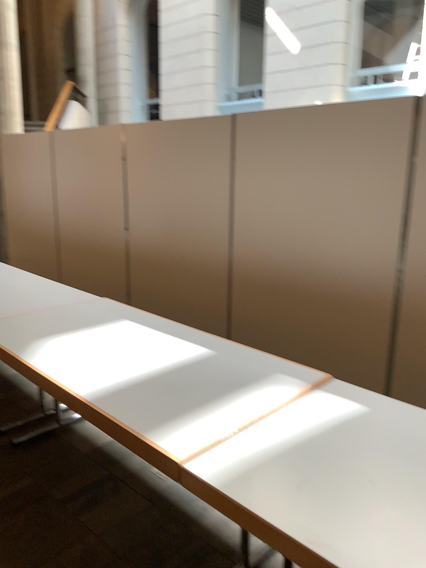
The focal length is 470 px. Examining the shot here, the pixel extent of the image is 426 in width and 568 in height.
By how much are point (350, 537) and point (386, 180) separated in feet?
6.40

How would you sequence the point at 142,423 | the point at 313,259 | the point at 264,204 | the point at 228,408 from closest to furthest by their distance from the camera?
the point at 142,423, the point at 228,408, the point at 313,259, the point at 264,204

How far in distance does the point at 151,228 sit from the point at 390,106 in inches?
84.9

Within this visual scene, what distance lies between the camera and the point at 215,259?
3.55 meters

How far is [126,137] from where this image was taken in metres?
4.04

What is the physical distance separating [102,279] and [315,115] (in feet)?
8.76

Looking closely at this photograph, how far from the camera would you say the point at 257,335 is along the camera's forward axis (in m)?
3.36

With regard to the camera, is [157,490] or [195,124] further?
[195,124]

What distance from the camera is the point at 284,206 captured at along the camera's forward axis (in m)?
3.05

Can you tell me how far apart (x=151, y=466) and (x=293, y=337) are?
1813 millimetres

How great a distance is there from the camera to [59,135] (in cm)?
470

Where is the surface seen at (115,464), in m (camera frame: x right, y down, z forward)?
(-0.52, 1.01, 2.56)

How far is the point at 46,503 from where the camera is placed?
2.24 meters

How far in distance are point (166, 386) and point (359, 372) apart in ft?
4.86

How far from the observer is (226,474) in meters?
1.32

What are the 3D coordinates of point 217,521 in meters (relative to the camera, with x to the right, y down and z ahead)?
(0.02, 1.09, 2.11)

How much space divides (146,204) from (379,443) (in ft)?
9.72

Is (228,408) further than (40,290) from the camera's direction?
No

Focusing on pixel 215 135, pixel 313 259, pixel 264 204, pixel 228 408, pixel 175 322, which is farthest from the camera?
pixel 175 322

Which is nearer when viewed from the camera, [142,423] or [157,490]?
[142,423]

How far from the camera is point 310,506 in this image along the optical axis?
3.91 feet

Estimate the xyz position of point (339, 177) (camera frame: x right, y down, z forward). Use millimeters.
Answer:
(743, -585, 2754)

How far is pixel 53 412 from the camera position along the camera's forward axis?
306 cm
